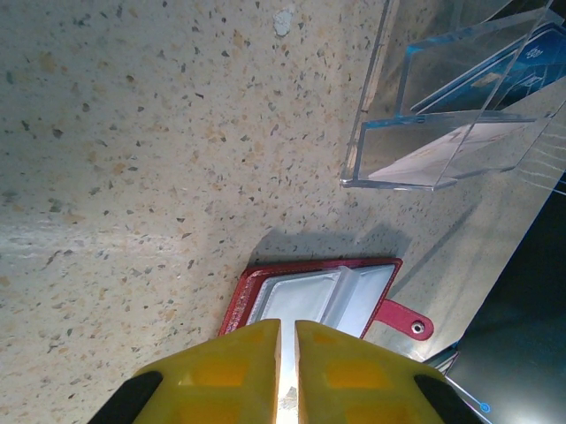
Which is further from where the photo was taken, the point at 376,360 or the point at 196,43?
the point at 196,43

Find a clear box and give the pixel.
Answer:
(442,132)

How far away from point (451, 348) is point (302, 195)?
0.660 metres

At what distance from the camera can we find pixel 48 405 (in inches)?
4.84

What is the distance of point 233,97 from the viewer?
11.6 centimetres

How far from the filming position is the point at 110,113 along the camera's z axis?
0.308 feet

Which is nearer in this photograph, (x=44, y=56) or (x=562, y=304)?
(x=44, y=56)

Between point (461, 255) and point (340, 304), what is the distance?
9.27 inches

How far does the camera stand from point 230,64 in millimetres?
110

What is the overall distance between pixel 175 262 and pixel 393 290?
22.0 centimetres

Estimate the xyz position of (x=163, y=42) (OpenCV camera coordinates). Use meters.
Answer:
(-0.033, -0.047, 0.094)

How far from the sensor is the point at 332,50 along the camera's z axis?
134mm

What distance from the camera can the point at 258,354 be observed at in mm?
70

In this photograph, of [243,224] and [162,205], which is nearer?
[162,205]

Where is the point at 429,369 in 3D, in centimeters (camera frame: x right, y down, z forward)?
(2.7, 3.0, 6.4)

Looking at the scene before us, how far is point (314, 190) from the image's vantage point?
16.6 centimetres

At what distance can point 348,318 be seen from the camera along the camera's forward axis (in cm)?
23.7
